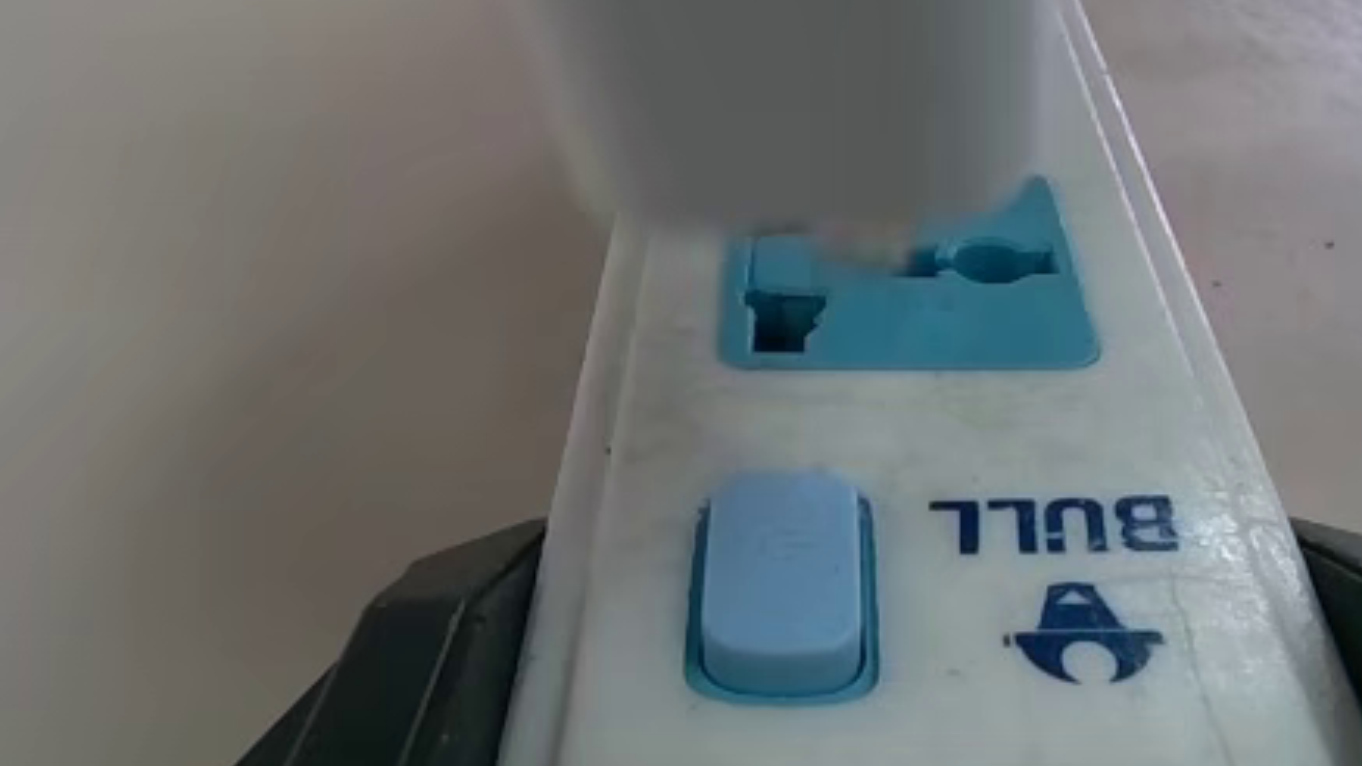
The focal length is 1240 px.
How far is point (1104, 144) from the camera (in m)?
0.132
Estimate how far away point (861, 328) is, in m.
0.107
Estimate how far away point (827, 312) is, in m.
0.109
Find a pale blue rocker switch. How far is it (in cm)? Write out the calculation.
Position in the image: (777, 593)
Opposite edges: (693, 585), (874, 585)
Apparent size = 874 - 693 = 181 px
Physical size ~ 1.2 cm
Distance from the camera = focal length * physical size / apparent size = 1240 * 1.2 / 181 = 8.2 cm
